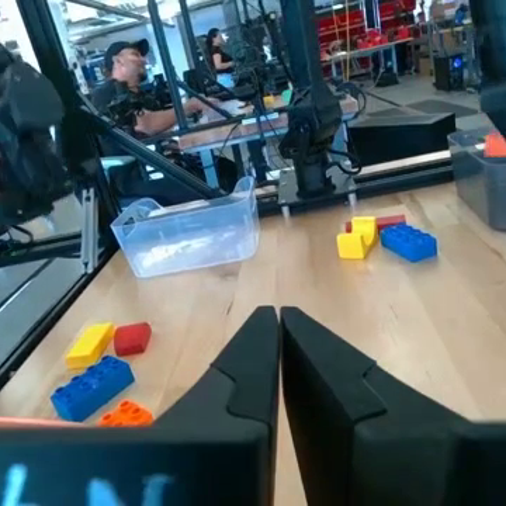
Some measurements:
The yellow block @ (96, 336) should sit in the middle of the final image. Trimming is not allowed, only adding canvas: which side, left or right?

left

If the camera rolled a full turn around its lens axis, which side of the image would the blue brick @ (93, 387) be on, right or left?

left

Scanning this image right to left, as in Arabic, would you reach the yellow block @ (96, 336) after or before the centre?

after

